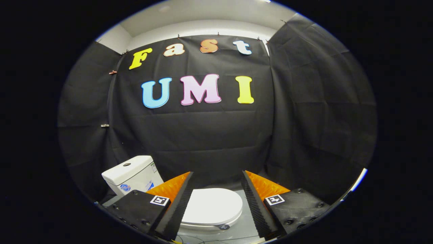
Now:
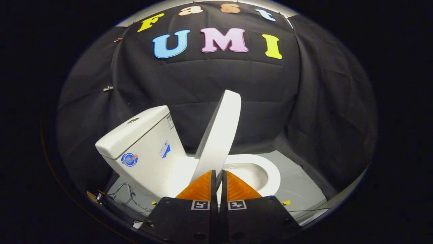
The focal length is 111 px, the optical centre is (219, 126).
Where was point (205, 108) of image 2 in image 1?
[185, 155]
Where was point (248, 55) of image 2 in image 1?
[221, 104]
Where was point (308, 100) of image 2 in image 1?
[283, 139]
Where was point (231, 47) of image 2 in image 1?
[206, 98]
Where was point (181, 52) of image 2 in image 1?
[164, 104]
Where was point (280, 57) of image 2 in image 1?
[251, 101]
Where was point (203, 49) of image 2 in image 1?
[182, 102]
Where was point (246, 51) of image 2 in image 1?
[219, 101]
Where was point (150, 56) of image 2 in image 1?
[139, 102]
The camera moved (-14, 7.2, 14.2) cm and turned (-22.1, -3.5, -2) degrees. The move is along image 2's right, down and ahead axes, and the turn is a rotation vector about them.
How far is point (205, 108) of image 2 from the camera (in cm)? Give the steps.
Match in image 1: (185, 155)
Lens distortion: too large to triangulate
Estimated depth ~ 86.0 cm
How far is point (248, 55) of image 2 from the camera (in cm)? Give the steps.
Match in image 1: (221, 104)
Lens distortion: too large to triangulate
Estimated depth ~ 66.7 cm
